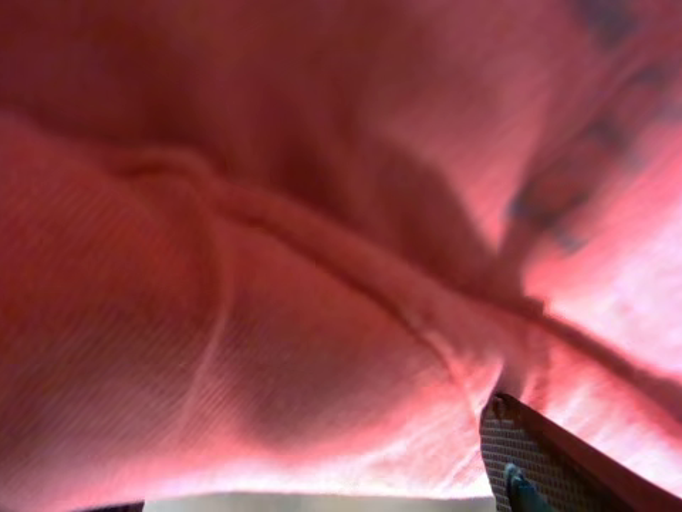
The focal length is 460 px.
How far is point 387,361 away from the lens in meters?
0.08

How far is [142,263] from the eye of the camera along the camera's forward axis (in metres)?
0.06

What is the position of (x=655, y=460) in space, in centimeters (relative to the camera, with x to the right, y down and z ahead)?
(10.0, 6.5, 15.0)

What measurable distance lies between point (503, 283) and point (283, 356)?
0.188 ft

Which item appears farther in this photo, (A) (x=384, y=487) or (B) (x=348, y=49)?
(A) (x=384, y=487)

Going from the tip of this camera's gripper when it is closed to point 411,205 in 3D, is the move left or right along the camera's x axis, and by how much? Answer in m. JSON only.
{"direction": "right", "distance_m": 0.018}

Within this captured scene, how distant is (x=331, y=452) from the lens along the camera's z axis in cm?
8.2

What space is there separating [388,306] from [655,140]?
0.201ft

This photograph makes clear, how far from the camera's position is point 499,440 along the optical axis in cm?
9.5

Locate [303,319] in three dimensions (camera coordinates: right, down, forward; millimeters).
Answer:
(-6, 10, 70)

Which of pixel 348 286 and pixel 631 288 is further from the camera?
pixel 631 288

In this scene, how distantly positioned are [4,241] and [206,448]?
4.1cm

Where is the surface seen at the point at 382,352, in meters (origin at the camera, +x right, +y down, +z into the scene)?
(0.007, 0.016, 0.078)

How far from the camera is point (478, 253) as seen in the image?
0.10m

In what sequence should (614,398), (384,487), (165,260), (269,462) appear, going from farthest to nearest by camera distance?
(614,398) > (384,487) > (269,462) > (165,260)

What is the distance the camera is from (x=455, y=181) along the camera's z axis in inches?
3.30

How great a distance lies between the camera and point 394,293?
0.264 ft

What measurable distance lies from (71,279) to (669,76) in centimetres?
9.9

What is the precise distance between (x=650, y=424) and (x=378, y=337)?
0.375ft

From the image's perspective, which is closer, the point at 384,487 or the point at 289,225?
the point at 289,225

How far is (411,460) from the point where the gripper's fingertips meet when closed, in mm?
22

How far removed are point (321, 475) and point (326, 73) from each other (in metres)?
0.07

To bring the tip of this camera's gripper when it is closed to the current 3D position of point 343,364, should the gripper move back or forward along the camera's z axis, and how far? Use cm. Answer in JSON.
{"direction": "back", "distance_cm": 2.1}

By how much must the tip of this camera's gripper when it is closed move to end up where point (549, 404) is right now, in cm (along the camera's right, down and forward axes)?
(5.6, 0.2, 1.8)

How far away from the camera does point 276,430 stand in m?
0.07

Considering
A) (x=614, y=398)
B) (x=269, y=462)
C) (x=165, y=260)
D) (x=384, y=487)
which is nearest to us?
(x=165, y=260)

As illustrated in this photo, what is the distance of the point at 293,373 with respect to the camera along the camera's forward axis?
0.232 ft
